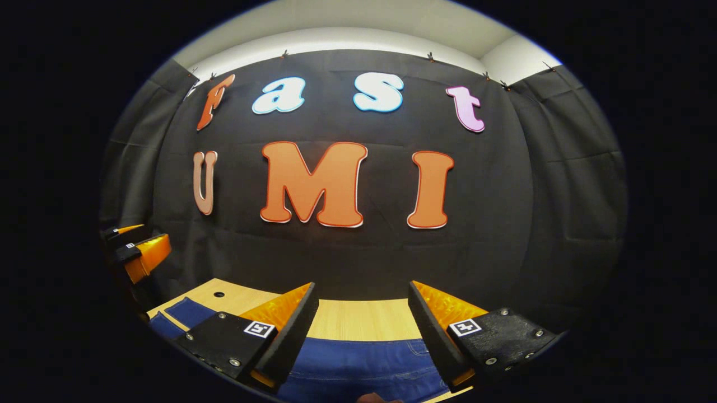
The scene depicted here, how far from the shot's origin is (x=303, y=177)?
567mm

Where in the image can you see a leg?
[187,310]

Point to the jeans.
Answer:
(358,364)

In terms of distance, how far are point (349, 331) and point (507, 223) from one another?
884 mm

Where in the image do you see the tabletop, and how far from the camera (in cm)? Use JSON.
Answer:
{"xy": [358, 316], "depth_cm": 56.7}

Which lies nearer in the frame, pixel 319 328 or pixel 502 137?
pixel 319 328

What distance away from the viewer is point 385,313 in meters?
0.589

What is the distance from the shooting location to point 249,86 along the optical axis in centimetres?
52.7

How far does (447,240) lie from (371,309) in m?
0.446

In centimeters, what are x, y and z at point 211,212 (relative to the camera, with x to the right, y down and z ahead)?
(-62.9, 3.5, 57.1)

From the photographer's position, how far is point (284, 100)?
0.565 m

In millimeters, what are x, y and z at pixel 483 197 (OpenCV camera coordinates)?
(543, -39, 650)

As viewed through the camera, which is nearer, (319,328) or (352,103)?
(319,328)

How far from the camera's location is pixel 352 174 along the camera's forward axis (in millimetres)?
582

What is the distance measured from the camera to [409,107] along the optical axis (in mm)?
608

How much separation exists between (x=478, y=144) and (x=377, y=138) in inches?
18.94

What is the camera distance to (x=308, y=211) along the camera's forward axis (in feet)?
1.893

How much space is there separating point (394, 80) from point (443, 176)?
1.741 ft

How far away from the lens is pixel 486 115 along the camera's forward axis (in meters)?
0.647
